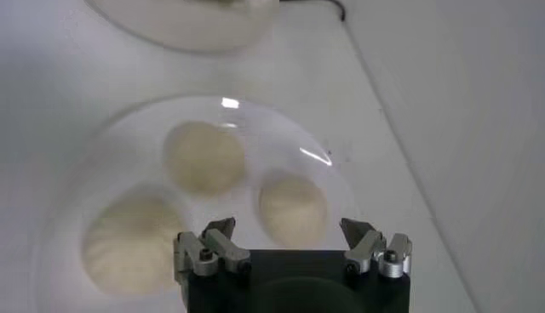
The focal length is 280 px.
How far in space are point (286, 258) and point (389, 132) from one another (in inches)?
12.97

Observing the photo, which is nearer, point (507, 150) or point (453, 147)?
point (507, 150)

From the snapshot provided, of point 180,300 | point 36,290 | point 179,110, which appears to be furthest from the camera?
point 179,110

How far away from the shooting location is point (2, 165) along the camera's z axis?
242 mm

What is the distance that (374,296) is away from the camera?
133 mm

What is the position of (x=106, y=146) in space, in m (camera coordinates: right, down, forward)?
(-0.160, -0.010, 0.261)

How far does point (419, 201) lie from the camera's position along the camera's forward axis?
15.79 inches

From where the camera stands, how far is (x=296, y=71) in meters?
0.400

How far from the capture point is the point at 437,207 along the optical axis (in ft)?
1.343

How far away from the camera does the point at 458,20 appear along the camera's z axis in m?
0.363

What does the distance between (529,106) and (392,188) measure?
17.4 centimetres

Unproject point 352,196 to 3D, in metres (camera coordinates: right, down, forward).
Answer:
(0.099, 0.051, 0.361)

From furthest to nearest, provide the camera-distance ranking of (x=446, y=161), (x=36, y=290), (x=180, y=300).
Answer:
(x=446, y=161), (x=180, y=300), (x=36, y=290)

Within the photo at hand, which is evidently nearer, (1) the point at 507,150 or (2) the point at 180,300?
(2) the point at 180,300

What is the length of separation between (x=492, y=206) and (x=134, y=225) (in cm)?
41.2

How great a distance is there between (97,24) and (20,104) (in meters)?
0.122

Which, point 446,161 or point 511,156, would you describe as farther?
point 446,161

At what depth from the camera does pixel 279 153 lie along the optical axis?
34.0cm

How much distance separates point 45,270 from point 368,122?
0.402 meters

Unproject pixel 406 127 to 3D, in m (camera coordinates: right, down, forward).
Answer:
(0.209, -0.049, 0.443)

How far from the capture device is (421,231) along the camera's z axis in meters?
0.383

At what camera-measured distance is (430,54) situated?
1.322ft

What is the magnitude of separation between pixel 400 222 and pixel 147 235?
312 mm
